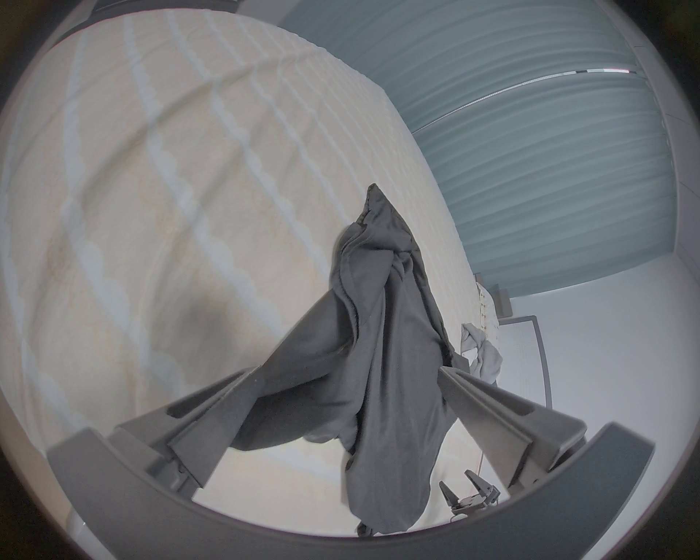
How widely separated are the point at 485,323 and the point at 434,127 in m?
1.353

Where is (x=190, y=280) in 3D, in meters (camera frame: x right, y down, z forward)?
(-0.098, 0.001, 0.096)

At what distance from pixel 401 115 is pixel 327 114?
122.9 centimetres

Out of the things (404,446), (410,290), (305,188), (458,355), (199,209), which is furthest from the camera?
(458,355)

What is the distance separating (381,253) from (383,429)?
0.219 metres

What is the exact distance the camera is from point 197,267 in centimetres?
10.1

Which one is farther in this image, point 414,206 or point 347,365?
point 414,206

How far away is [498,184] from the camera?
1.039 meters

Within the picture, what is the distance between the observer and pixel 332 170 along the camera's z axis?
0.229m

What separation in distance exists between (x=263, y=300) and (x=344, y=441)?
0.150 m

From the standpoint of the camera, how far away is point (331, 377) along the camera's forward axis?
14.8 centimetres

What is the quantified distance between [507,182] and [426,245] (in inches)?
48.40

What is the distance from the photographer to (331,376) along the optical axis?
0.148 meters

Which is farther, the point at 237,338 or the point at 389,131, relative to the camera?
the point at 389,131

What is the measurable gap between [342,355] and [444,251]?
58.9cm

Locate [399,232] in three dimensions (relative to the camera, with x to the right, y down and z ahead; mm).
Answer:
(82, -76, 295)

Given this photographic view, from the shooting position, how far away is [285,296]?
0.147m

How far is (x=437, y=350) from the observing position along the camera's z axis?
1.178 feet

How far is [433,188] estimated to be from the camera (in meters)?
0.810

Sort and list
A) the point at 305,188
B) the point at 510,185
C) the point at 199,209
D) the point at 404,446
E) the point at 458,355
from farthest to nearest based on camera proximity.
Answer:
the point at 510,185 → the point at 458,355 → the point at 404,446 → the point at 305,188 → the point at 199,209

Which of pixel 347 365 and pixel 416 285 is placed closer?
pixel 347 365

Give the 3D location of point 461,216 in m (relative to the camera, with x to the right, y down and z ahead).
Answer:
(0.882, -0.495, 1.307)

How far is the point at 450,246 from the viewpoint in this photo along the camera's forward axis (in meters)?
0.745
